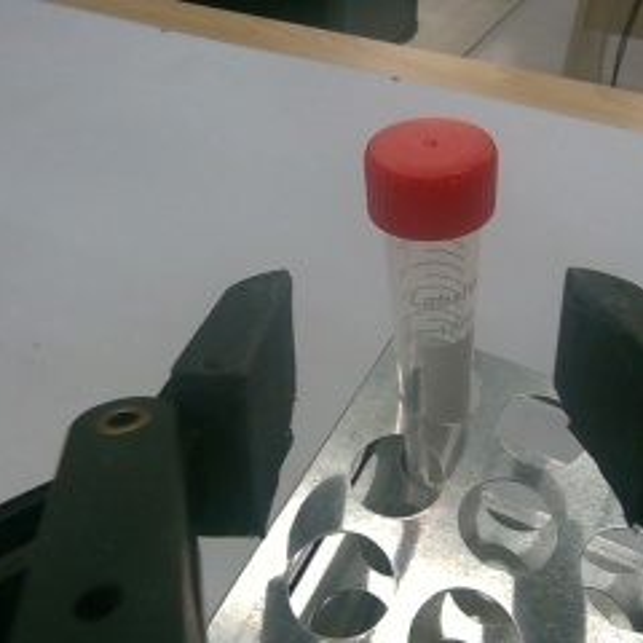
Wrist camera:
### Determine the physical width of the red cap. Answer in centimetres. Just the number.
2

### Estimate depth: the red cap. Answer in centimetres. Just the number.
9

